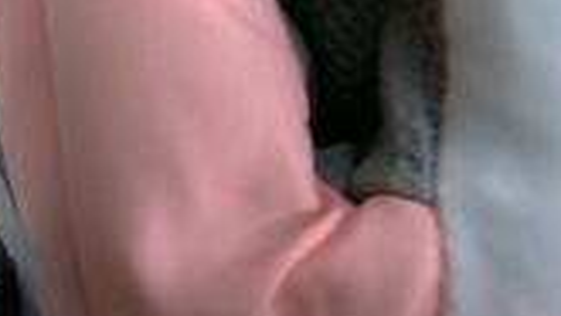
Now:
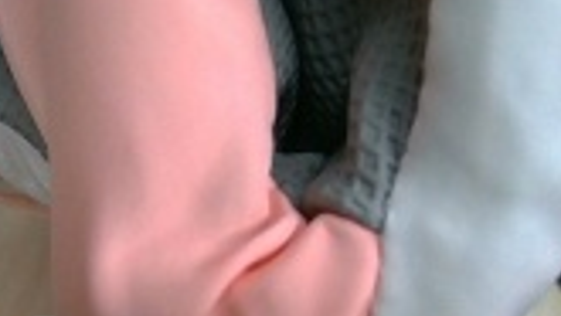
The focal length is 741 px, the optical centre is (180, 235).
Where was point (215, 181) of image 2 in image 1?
moved
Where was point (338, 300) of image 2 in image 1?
moved
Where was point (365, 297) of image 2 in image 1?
moved
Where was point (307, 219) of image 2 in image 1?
moved
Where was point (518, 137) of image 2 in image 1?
moved
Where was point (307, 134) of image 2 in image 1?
moved
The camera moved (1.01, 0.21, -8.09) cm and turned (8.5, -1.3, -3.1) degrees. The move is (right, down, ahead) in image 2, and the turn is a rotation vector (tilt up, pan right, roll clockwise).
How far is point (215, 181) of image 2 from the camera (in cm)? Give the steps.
Same point in image 1: it moved, so can't triangulate
Depth by eye: about 6.9 cm
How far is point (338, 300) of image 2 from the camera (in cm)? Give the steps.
Same point in image 1: it moved, so can't triangulate
Depth by eye: about 6.9 cm
